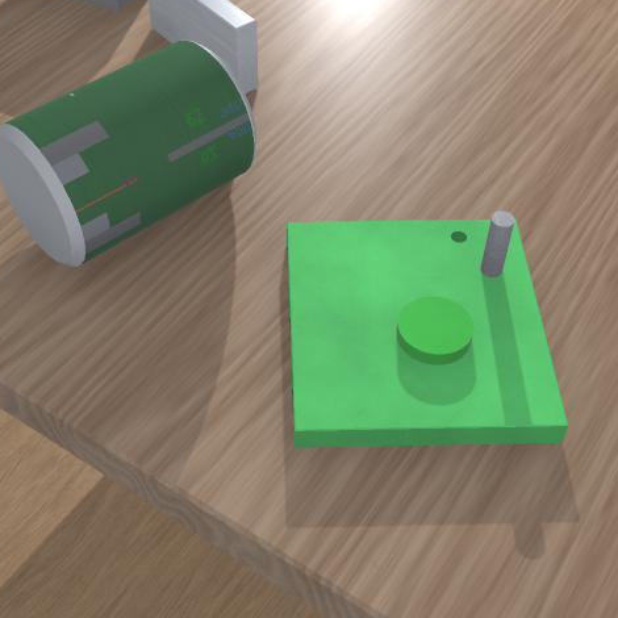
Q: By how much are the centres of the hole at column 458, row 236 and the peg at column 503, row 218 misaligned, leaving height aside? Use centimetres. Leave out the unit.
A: 2.5
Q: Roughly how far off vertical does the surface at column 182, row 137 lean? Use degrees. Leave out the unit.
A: 35
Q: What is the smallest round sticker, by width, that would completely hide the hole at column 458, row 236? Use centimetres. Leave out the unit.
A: 0.8
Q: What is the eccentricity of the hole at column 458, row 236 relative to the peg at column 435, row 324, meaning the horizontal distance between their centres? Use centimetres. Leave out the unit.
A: 6.5
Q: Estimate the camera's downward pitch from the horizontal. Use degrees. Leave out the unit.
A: 49
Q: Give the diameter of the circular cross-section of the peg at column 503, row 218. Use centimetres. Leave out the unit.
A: 1.0
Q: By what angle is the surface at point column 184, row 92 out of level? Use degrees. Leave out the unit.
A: 28
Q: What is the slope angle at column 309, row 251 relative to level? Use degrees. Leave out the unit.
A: 0
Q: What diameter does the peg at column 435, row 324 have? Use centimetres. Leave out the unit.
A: 3.3
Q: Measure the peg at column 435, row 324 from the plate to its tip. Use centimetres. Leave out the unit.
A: 0.7
